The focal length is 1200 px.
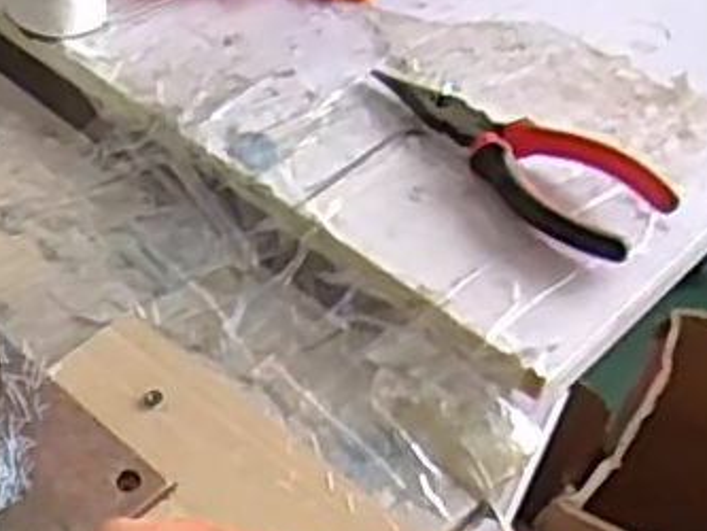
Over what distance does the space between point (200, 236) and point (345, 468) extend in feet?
0.470

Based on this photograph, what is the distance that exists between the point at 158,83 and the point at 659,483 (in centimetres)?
75.1

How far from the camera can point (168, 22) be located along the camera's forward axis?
0.659 metres

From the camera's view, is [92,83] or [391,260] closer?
[391,260]

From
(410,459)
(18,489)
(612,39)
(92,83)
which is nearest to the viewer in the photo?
(18,489)

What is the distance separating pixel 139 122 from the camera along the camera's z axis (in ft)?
1.967

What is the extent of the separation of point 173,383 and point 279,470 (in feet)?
0.197

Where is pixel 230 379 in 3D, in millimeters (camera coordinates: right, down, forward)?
(-52, 48, 504)

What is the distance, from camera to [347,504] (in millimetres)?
459

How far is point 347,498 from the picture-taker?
0.461 meters

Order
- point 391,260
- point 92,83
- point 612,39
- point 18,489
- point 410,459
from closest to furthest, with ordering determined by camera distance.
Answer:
point 18,489 → point 410,459 → point 391,260 → point 92,83 → point 612,39

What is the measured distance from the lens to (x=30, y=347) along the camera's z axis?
502 mm

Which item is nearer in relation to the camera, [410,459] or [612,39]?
[410,459]

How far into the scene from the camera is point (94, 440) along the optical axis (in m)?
0.461

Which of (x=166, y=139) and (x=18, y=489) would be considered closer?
(x=18, y=489)

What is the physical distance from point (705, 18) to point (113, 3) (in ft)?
1.106

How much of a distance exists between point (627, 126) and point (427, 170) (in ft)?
0.391

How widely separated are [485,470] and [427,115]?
20.5 centimetres

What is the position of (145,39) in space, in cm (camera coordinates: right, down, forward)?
(-11.2, -12.1, 64.5)

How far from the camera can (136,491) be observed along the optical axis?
1.472 ft

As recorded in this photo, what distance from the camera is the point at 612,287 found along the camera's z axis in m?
0.548

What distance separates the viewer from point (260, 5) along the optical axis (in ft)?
2.228

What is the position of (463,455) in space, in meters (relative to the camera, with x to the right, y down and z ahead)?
(0.043, 0.076, 0.482)
